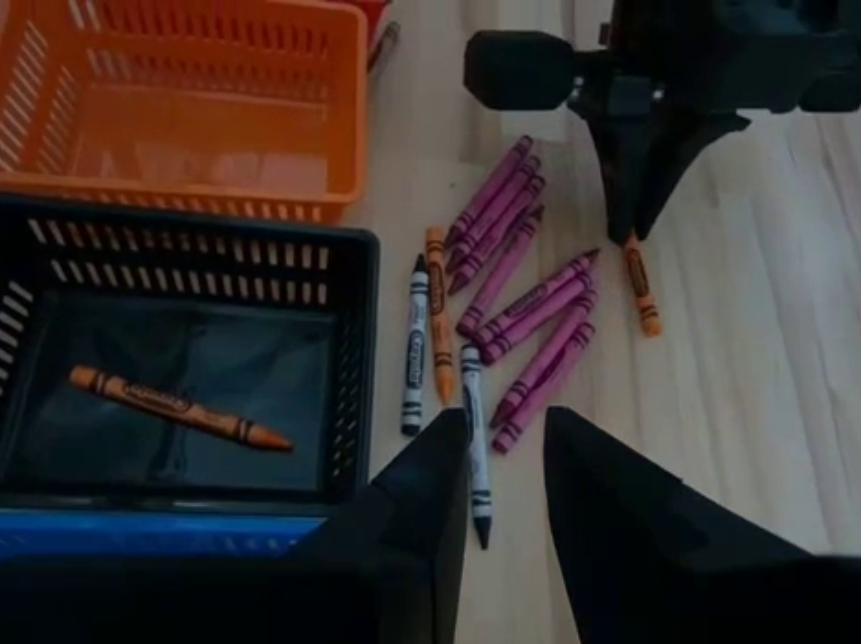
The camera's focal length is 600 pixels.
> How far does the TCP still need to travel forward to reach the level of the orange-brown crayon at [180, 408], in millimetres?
119 millimetres
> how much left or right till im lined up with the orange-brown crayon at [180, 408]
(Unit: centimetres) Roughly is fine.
left: 12 centimetres
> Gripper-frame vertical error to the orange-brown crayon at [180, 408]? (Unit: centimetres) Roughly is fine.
down: 6 centimetres
